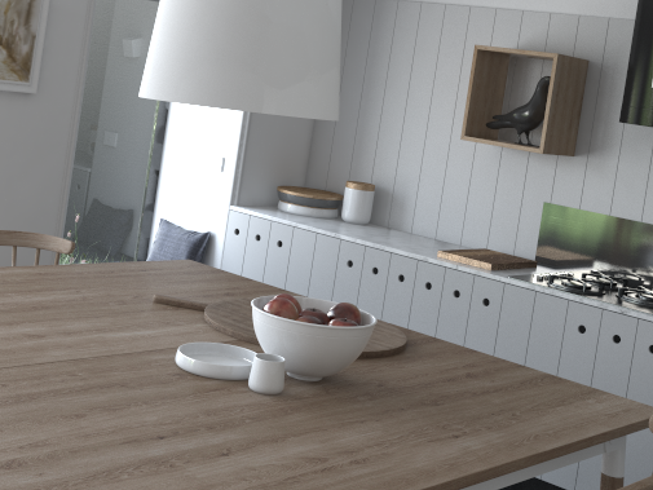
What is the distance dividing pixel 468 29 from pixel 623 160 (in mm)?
1071

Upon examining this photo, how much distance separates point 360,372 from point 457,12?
3.16m

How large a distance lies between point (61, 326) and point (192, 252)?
303 cm

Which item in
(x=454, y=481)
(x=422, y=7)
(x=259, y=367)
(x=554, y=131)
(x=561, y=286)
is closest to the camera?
(x=454, y=481)

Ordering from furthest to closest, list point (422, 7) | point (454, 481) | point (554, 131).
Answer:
point (422, 7), point (554, 131), point (454, 481)

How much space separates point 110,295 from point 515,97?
273cm

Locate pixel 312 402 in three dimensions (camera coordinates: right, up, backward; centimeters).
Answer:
(-3, -36, -267)

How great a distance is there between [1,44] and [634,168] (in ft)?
9.25

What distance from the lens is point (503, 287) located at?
4.93m

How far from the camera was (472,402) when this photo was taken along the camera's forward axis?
288 cm

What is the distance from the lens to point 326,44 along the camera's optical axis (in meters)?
2.42

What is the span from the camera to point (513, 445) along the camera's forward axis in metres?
2.58

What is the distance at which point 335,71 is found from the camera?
247 centimetres

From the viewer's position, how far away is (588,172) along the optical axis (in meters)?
5.28

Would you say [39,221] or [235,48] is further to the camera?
[39,221]

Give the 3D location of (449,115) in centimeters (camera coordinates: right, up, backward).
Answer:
(62, 65, -577)

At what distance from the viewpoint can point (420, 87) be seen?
5.87m

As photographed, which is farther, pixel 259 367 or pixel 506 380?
pixel 506 380

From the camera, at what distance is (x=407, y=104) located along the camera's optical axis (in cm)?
593

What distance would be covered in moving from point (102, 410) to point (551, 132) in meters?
3.21

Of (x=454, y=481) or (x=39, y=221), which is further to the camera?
(x=39, y=221)

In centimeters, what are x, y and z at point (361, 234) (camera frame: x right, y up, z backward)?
(17, 5, -561)

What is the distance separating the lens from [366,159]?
611 centimetres
